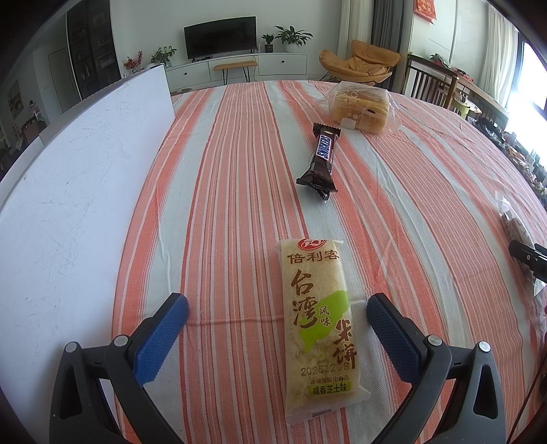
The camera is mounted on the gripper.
Query: What's nearer the camera in this picture, the spot at (x=383, y=338) or the spot at (x=144, y=111)?
Result: spot at (x=383, y=338)
Query: What's nearer the camera in this picture, the spot at (x=309, y=308) or the spot at (x=215, y=245)?
Result: spot at (x=309, y=308)
Query: What's nearer the camera in this picture, the spot at (x=445, y=145) or the spot at (x=110, y=215)?
Result: spot at (x=110, y=215)
Query: How much distance separates the camera from the spot at (x=300, y=291), in inches?
Result: 3.9
